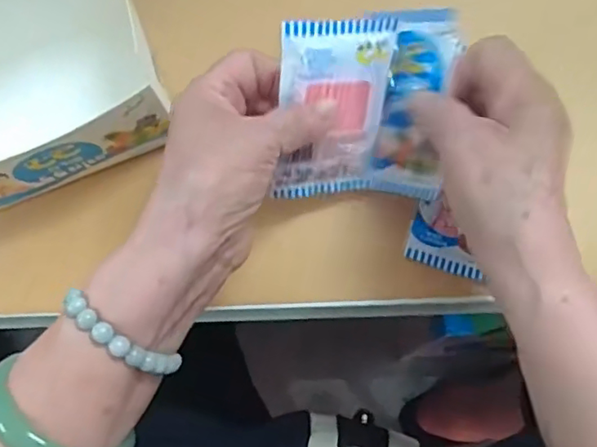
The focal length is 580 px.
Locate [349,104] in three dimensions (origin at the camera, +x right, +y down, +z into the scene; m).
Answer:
(0.028, -0.065, 0.318)

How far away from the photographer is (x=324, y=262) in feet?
1.252

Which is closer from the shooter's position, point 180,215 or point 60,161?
point 180,215

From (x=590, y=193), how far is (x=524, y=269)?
7.93 inches

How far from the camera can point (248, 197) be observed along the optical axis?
268mm

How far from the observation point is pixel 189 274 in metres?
0.266

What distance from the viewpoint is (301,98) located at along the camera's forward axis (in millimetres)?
303

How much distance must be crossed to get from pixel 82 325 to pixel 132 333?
2.2 cm

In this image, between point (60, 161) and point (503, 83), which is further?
point (60, 161)

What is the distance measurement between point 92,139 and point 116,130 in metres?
0.015

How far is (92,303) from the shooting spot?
260 mm

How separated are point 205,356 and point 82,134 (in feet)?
0.897

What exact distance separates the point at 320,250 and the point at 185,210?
0.457 ft

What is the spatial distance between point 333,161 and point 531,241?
125mm

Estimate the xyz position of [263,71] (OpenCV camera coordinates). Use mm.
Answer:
(-19, -81, 308)

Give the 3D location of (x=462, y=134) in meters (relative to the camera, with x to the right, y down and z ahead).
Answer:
(0.078, -0.042, 0.274)

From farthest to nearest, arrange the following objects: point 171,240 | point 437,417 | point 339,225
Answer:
point 437,417
point 339,225
point 171,240

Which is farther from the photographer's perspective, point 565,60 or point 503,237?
point 565,60

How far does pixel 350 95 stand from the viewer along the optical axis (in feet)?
1.033

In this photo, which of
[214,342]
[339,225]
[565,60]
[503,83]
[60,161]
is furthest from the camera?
[214,342]

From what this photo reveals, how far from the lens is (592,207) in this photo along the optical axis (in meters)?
0.422

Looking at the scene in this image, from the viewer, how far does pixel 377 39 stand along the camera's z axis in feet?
0.993

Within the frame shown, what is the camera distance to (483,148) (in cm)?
26.8
